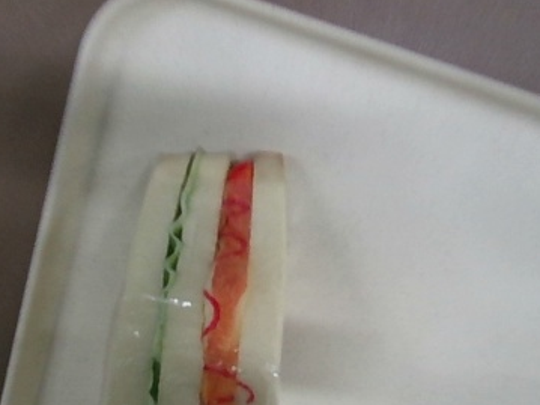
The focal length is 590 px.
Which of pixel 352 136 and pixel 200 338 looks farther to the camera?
pixel 352 136

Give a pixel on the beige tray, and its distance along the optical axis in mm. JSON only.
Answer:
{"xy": [467, 267], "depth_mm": 228}

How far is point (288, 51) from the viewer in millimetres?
212

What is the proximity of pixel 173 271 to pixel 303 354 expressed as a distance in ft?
0.263

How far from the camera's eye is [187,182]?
0.679 feet

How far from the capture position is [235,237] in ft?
0.627

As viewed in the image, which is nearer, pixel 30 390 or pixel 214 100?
pixel 214 100

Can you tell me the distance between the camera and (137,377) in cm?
16.4

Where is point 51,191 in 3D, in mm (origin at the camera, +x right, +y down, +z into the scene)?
(-82, -4, 220)

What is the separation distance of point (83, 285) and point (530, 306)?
0.584 ft

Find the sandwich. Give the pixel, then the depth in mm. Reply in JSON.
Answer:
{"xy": [203, 298], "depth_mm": 176}

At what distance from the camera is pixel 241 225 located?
0.638 feet

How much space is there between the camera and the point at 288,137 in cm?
21.8

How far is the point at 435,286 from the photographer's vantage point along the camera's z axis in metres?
0.230

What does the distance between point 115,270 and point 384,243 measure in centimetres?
10.6

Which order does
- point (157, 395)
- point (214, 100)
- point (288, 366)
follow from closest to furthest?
point (157, 395)
point (214, 100)
point (288, 366)

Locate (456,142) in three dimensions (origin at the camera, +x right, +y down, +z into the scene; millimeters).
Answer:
(70, -23, 218)

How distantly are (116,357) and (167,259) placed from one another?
34mm

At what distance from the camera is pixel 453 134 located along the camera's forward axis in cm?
21.8
